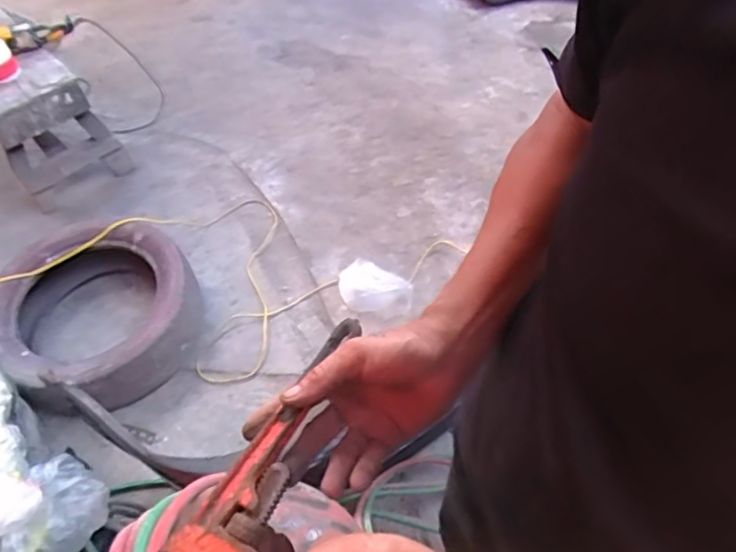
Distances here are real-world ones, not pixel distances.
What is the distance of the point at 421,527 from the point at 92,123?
156.3cm

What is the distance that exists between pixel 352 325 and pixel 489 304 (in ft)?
0.35

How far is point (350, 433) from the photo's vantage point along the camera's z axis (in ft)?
1.40

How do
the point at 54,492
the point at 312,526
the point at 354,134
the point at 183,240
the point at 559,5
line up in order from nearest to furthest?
the point at 312,526 → the point at 54,492 → the point at 183,240 → the point at 354,134 → the point at 559,5

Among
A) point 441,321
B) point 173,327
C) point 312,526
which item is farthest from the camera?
point 173,327

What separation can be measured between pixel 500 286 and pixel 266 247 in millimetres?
1408

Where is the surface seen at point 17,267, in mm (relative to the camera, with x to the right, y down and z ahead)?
(-923, -22, 1496)

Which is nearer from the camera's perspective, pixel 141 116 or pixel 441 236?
pixel 441 236

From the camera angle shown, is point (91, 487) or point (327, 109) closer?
point (91, 487)

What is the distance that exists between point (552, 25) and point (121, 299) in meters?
2.04

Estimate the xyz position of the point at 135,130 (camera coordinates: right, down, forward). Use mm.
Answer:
(-850, -532, 2087)

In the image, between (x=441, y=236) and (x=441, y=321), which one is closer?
(x=441, y=321)

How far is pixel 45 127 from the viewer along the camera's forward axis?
5.564 ft

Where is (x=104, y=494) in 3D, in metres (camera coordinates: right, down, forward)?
(-0.549, 0.456, 1.174)

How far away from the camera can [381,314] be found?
1.59 meters

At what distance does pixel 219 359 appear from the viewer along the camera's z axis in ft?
5.00

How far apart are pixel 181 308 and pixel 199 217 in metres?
0.43

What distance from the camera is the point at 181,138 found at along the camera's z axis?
2070 mm

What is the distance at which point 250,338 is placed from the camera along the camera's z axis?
1559mm

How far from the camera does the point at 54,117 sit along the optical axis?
1.70 metres

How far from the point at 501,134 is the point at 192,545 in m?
1.89

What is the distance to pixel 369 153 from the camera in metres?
1.98

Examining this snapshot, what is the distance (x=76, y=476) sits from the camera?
3.803ft
